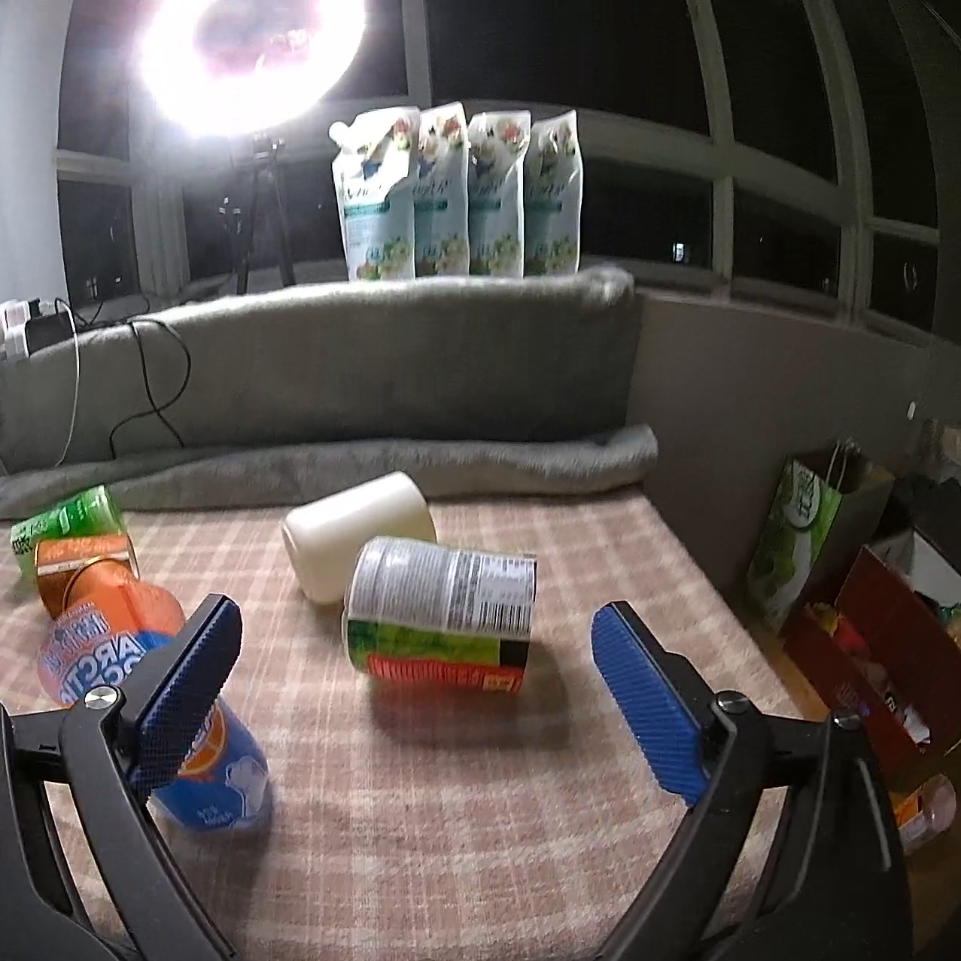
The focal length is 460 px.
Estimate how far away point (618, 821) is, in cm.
16.2
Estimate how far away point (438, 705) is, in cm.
24.2
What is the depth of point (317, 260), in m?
1.110
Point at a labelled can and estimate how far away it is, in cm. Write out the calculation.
Location: (433, 612)
Endpoints: (345, 602), (531, 626)
Apparent size = √((531 − 345)² + (626 − 602)²) = 188 px
Real size ≈ 9.2 cm
Distance = focal length × real size ÷ apparent size = 460 × 9.2 ÷ 188 = 22.5 cm
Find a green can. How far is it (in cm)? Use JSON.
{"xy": [90, 514], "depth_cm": 34.6}
